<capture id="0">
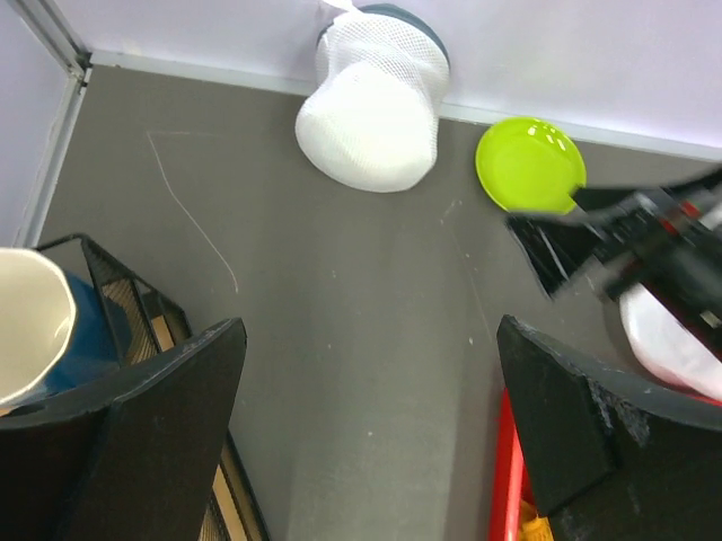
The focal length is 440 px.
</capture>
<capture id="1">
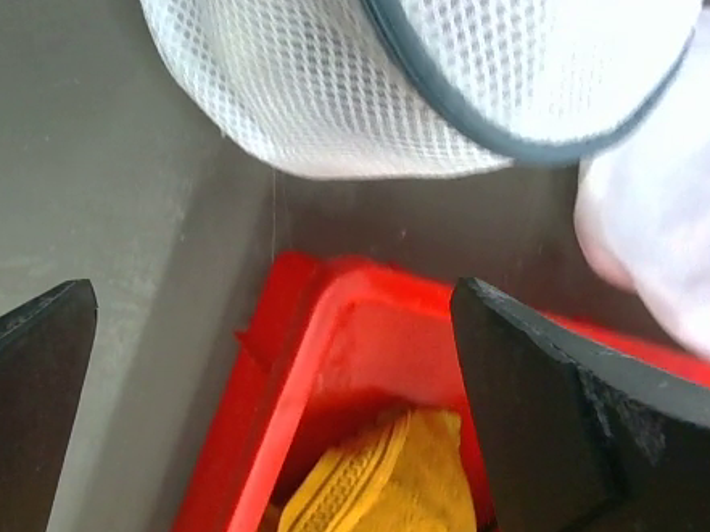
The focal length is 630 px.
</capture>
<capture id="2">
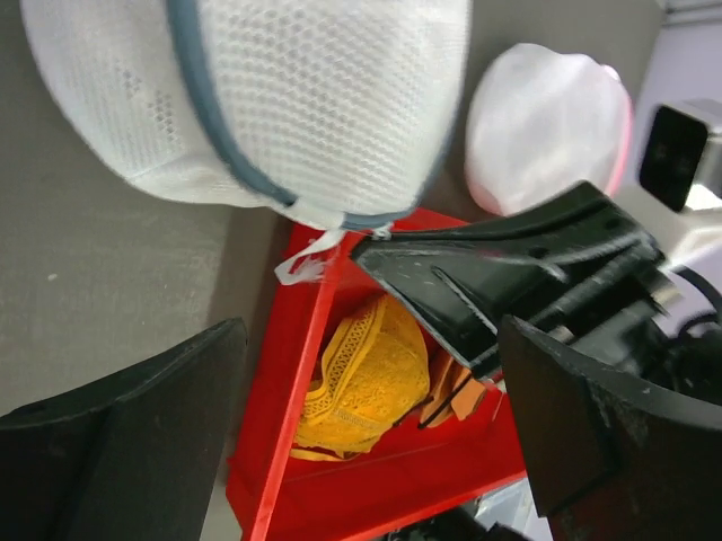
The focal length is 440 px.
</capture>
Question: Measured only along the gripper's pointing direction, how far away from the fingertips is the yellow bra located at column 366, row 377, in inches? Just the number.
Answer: 3.3

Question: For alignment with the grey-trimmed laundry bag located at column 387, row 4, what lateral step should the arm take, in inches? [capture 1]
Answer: 1.0 to the right

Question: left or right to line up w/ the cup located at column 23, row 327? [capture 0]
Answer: left

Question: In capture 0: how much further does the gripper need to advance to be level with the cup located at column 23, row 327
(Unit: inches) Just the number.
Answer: 2.0

